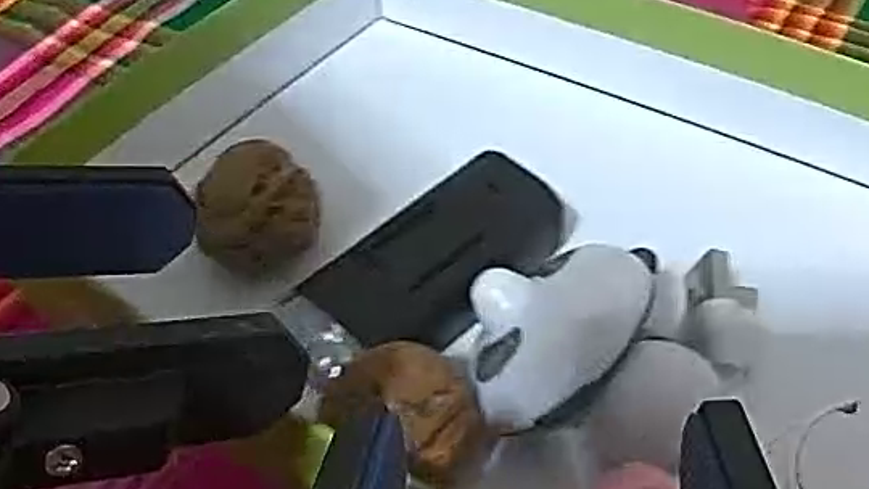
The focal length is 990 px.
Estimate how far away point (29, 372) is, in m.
0.104
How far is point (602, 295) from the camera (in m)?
0.181
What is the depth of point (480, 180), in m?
0.219
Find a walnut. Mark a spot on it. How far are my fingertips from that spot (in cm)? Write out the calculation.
Where the fingertips would meet: pixel (542, 454), depth ≈ 12.9 cm
Walnut: pixel (258, 201), depth ≈ 20.8 cm
Forward = object depth − fingertip depth = 20.8 − 12.9 = 7.9 cm
Right of the fingertips ≈ -6.1 cm
Down from the fingertips ≈ -3.2 cm
Total distance = √(forward² + right² + down²) = √(7.9² + (-6.1)² + (-3.2)²) = 10.5 cm
